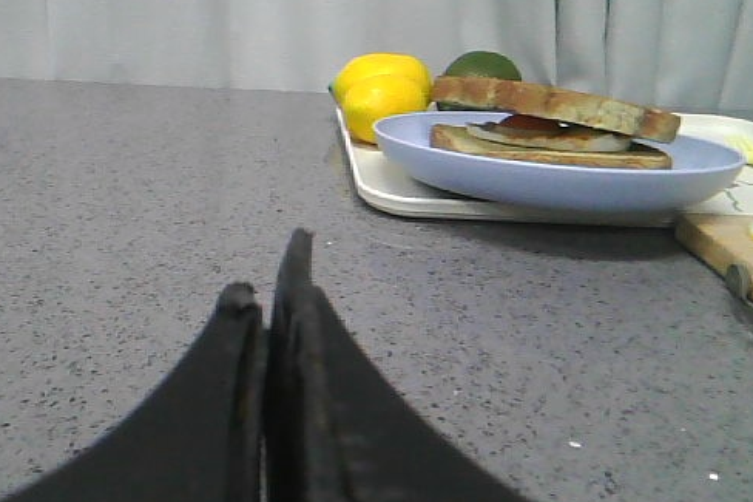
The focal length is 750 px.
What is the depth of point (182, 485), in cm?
6.5
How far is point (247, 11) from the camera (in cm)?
75.5
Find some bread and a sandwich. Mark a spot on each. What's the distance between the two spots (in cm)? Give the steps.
Bread: at (489, 93), depth ≈ 45.0 cm
Sandwich: at (554, 124), depth ≈ 48.8 cm
Offset across the image ≈ 5.4 cm
Depth offset = 48.8 - 45.0 = 3.8 cm
Distance = √(offset across the image² + depth offset²) = √(5.4² + 3.8²) = 6.6 cm
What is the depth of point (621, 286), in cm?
38.6
